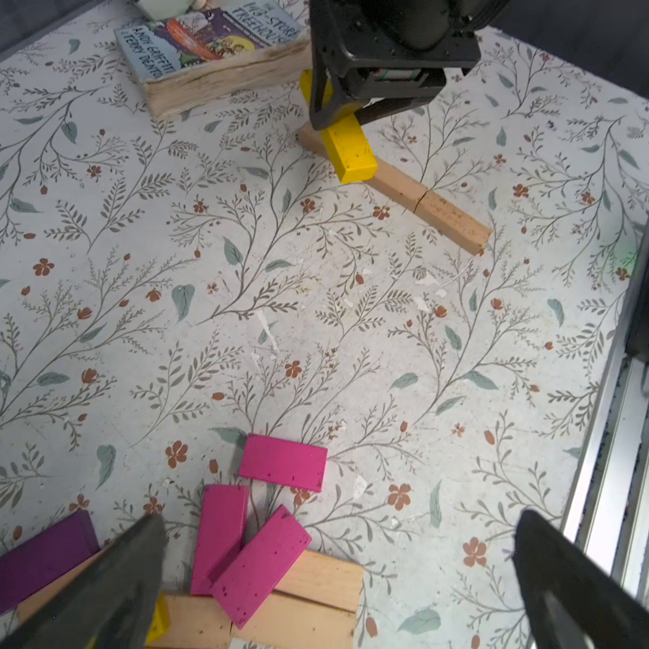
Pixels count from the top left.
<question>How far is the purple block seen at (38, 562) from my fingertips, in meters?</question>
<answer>0.244</answer>
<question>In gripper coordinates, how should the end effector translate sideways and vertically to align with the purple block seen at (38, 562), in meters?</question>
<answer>0.186 left, 0.138 down</answer>
